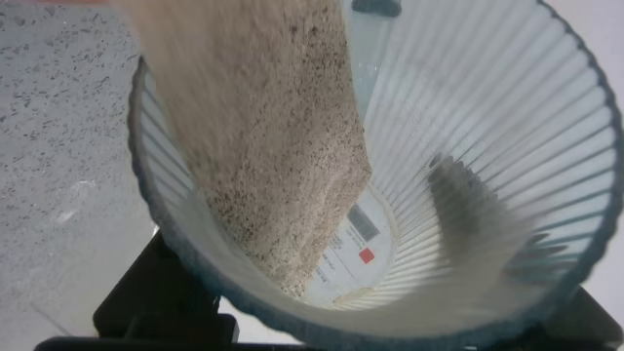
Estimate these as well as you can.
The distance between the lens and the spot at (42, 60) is 16.0 centimeters.
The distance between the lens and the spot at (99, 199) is 32.2 centimeters.
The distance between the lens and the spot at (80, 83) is 19.2 centimeters.
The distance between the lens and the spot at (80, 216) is 31.1 centimeters.
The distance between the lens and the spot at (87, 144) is 23.9 centimeters.
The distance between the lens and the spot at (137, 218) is 46.7 centimeters.
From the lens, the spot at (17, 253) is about 26.3 centimeters away.
